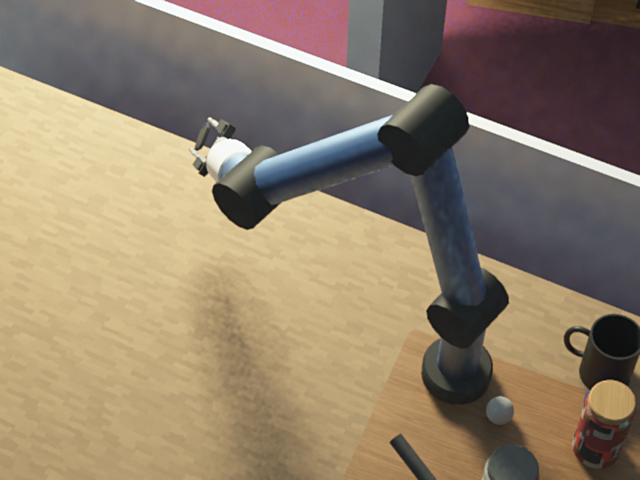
> Taking the jar @ (604, 424) as the closer one, how much farther is point (268, 237)? (in meters)
My estimate is 0.3 m.
> What's the camera's distance to point (509, 178)? (in meters)
Its depth is about 2.5 m.
> is the ball @ (500, 410) closer than 4.5 m to the camera
True or false?
true
> The ball @ (500, 410) to point (268, 237), how far? (in meters)
Roughly 0.5 m.
> Is the separation between the mug @ (612, 342) and the camera under 4 m? True or false?
true
> i need the depth for point (590, 423)
(in meters)
Somewhere near 2.2 m.
> Is point (613, 367) more distant from the camera than 1 m? True or false?
true
